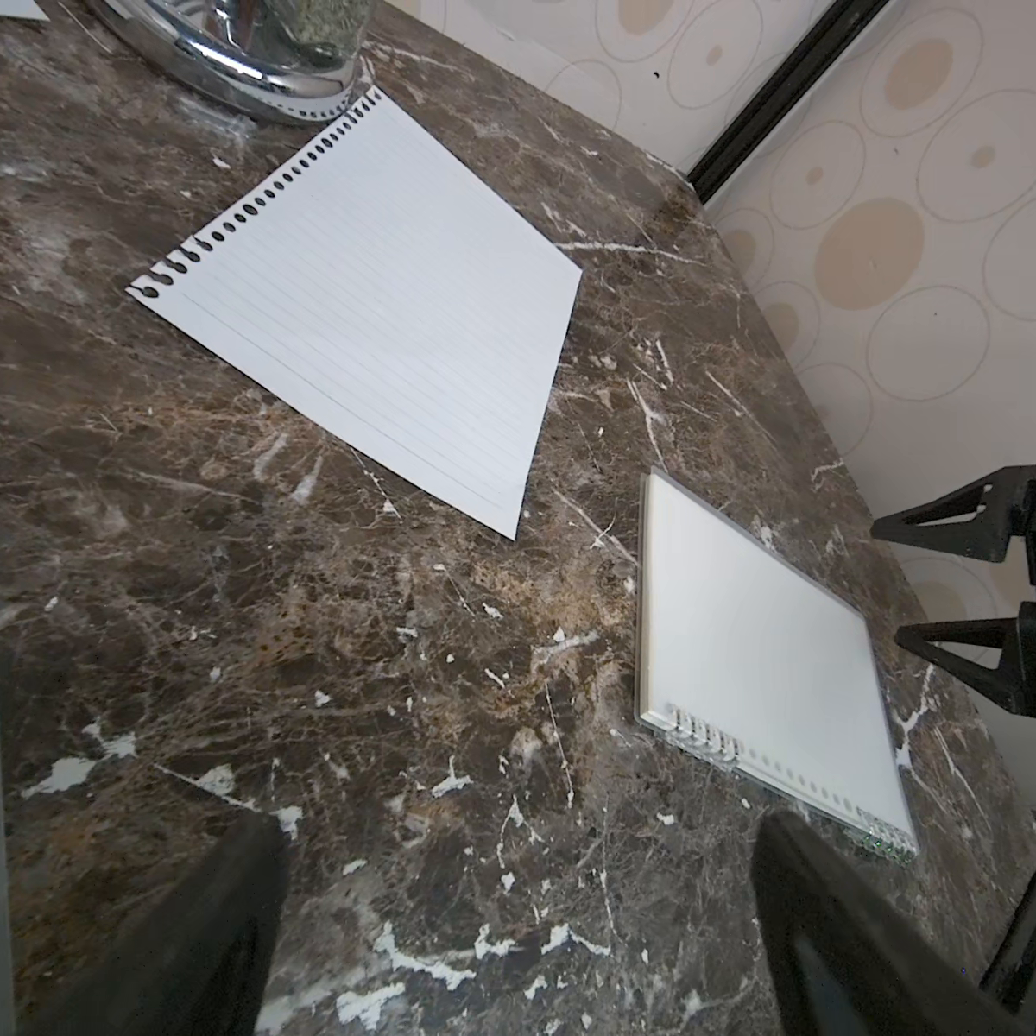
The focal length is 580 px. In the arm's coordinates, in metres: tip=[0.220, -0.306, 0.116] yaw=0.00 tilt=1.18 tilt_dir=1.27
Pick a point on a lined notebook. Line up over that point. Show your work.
Lined notebook: at (760, 674)
Spot straight below the gripper: (304, 890)
Error right in the image ≈ 0.239 m
Error up in the image ≈ 0.108 m
Image right, in the arm's axes = (cos(yaw), sin(yaw)) = (cos(0.00), sin(0.00)) = (1.000, 0.000)
Image up, in the arm's axes = (-sin(yaw), cos(yaw)) = (0.000, 1.000)
Move = error right × image right + error up × image up = 0.239 × (1.000, 0.000) + 0.108 × (0.000, 1.000) = (0.239, 0.108) m
New position = tip + move = (0.220, -0.306) + (0.239, 0.108) = (0.459, -0.198) m
Distance to move = √(0.239² + 0.108²) = 0.262 m
Lined up before moving (within 0.02 m)? 0.262 ≥ 0.02, so no
